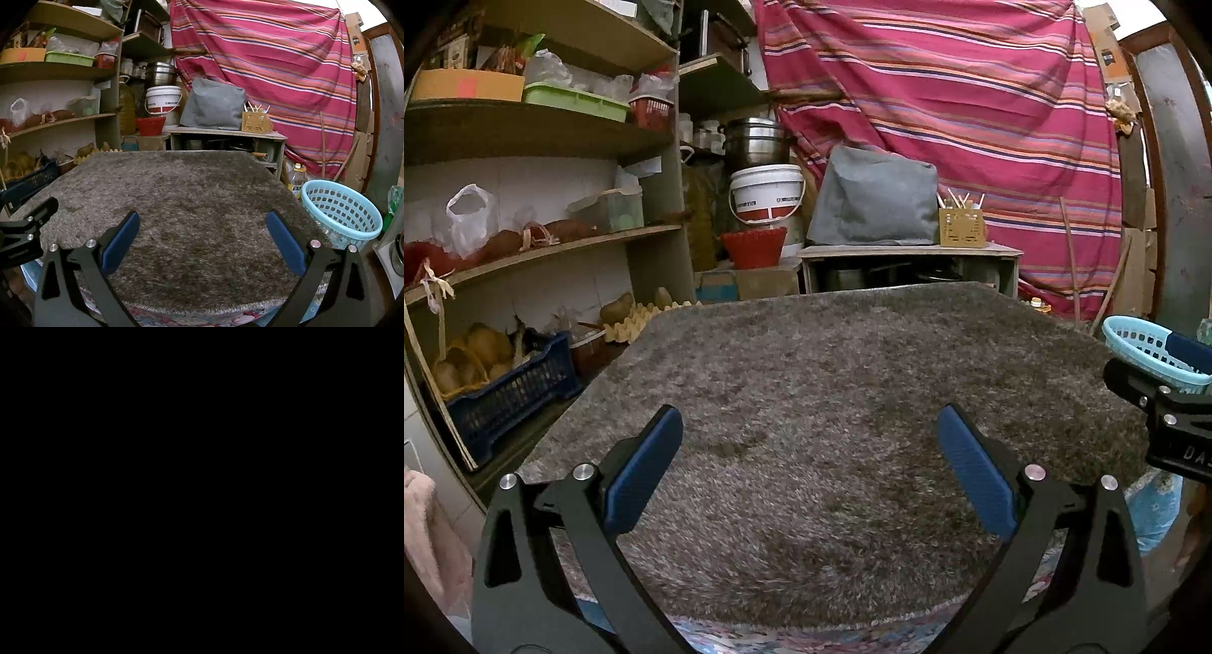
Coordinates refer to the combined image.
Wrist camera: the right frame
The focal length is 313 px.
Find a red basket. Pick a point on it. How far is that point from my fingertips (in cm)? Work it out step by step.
Where the fingertips would meet: pixel (807, 402), depth ≈ 13.1 cm
Red basket: pixel (752, 247), depth ≈ 97.9 cm
Ahead = object depth - fingertip depth = 97.9 - 13.1 = 84.8 cm
Right of the fingertips ≈ -18.2 cm
Down from the fingertips ≈ -27.5 cm
Distance = √(ahead² + right² + down²) = √(84.8² + (-18.2)² + (-27.5)²) = 91.0 cm
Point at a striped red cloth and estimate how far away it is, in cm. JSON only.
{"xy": [959, 100], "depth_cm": 100.7}
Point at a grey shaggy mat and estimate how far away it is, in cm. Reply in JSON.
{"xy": [833, 381], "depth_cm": 33.1}
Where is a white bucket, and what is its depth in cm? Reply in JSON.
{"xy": [765, 194], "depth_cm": 110.6}
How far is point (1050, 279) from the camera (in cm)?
119.7
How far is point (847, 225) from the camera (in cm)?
111.6
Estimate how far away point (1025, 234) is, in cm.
116.4
